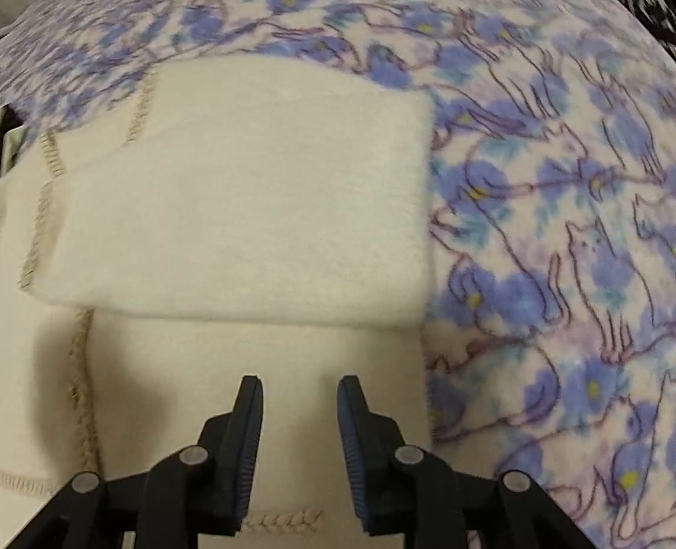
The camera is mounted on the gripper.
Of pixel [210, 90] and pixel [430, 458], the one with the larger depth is pixel [210, 90].
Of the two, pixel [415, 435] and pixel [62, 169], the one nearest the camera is pixel [415, 435].
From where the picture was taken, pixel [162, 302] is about 0.246 metres away.
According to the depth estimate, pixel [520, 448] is 0.192 metres from the camera.
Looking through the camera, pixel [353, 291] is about 0.226 metres away.
